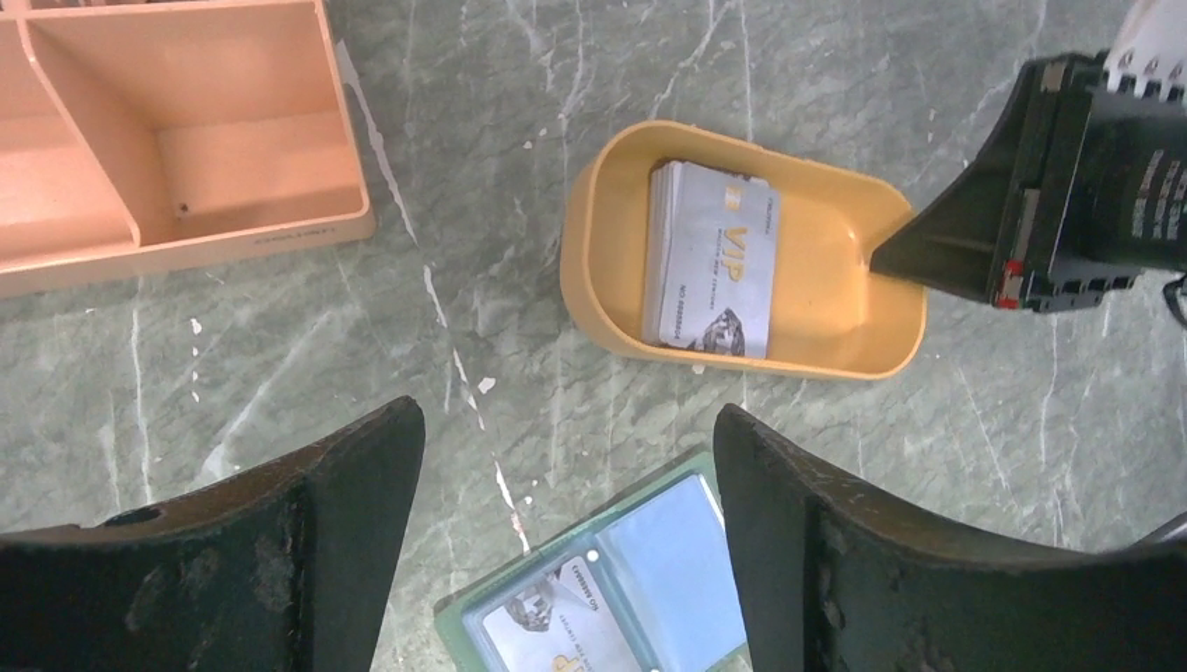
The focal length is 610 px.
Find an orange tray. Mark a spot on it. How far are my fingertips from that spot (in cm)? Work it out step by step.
Where the fingertips would meet: at (567, 410), depth ≈ 14.9 cm
Orange tray: at (847, 314), depth ≈ 33.7 cm
Forward = object depth − fingertip depth = 33.7 − 14.9 = 18.8 cm
Right of the fingertips ≈ 14.9 cm
Down from the fingertips ≈ -3.2 cm
Straight-line distance = √(forward² + right² + down²) = √(18.8² + 14.9² + (-3.2)²) = 24.2 cm
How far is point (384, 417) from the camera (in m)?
0.125
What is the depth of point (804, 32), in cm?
35.2
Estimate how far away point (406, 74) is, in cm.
29.1
